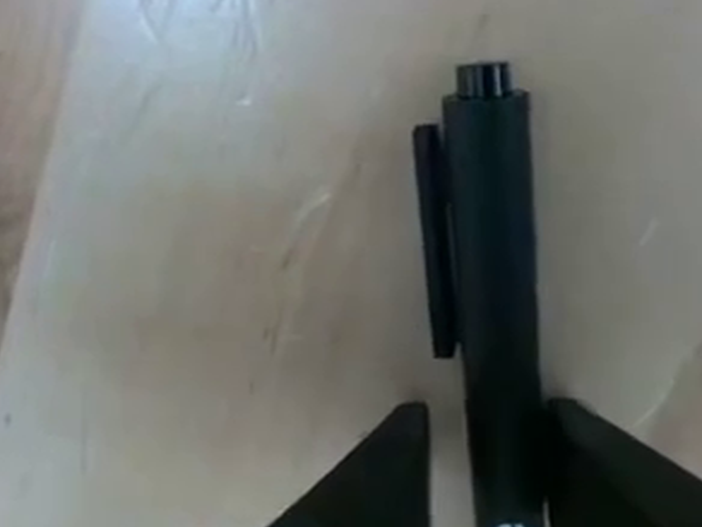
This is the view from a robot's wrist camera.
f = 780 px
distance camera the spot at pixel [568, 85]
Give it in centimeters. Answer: 9.5 cm
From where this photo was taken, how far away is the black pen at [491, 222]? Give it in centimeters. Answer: 9.3 cm
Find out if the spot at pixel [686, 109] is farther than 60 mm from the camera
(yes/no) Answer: yes
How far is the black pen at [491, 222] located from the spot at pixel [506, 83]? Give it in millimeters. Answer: 16 mm
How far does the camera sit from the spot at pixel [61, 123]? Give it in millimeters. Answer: 100 mm
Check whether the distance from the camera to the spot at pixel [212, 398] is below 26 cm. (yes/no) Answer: yes
